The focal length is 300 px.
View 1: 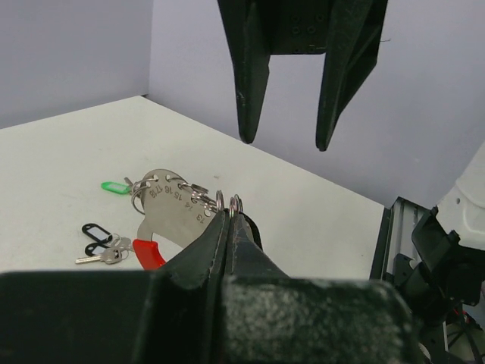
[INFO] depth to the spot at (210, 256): 3.5 inches
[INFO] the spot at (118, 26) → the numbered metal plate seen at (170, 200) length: 27.8 inches
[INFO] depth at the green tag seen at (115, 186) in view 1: 19.4 inches
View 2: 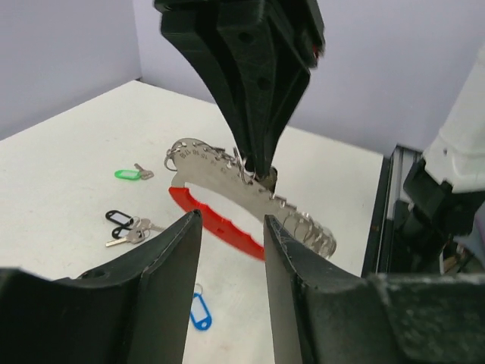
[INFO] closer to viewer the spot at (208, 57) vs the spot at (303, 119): the spot at (208, 57)
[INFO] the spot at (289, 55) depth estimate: 6.8 inches
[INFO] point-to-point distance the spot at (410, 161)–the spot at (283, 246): 26.4 inches
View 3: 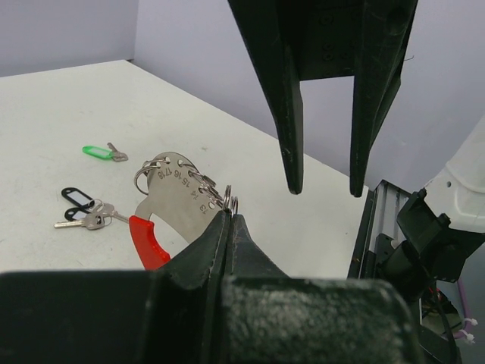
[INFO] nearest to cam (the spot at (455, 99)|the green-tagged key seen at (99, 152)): the green-tagged key seen at (99, 152)
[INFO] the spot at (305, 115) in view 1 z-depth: 27.1 inches
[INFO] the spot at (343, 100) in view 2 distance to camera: 27.0 inches
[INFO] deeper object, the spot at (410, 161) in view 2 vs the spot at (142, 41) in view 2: the spot at (142, 41) in view 2
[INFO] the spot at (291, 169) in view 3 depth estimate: 6.0 inches
